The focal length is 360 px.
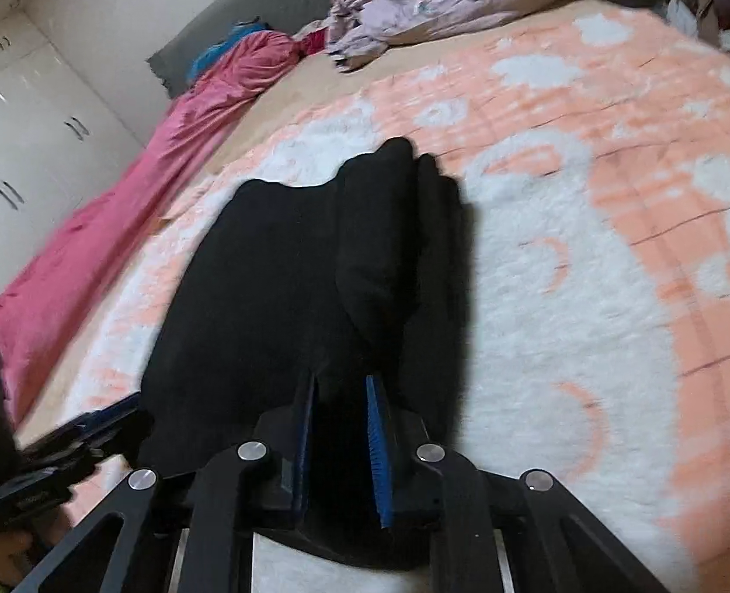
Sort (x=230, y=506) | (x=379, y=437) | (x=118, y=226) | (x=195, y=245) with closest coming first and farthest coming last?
(x=230, y=506), (x=379, y=437), (x=195, y=245), (x=118, y=226)

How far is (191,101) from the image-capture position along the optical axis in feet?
3.180

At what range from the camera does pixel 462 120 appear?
308mm

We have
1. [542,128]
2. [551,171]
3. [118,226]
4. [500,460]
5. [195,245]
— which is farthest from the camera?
[118,226]

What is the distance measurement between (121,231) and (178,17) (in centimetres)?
198.7

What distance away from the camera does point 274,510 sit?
61 mm

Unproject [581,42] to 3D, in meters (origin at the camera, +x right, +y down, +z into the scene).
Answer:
(0.285, -0.320, 0.307)

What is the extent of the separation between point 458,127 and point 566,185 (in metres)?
0.147

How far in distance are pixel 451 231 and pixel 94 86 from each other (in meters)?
3.261

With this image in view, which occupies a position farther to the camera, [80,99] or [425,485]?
[80,99]

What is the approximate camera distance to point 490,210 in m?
0.216

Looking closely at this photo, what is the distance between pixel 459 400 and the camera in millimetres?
151

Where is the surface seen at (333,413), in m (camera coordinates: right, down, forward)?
(-0.011, 0.042, 0.124)

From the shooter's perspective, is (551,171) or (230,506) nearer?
(230,506)

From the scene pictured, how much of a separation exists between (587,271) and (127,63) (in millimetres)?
3004

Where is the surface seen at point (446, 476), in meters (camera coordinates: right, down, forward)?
(0.018, 0.038, 0.068)

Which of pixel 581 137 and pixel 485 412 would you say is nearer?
pixel 485 412

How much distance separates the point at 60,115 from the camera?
1673mm

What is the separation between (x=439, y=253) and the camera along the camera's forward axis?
174 mm

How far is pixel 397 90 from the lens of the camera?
453 mm

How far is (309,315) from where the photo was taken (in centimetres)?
15.4

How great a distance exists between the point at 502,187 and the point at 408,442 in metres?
0.196

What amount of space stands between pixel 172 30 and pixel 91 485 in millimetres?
2605
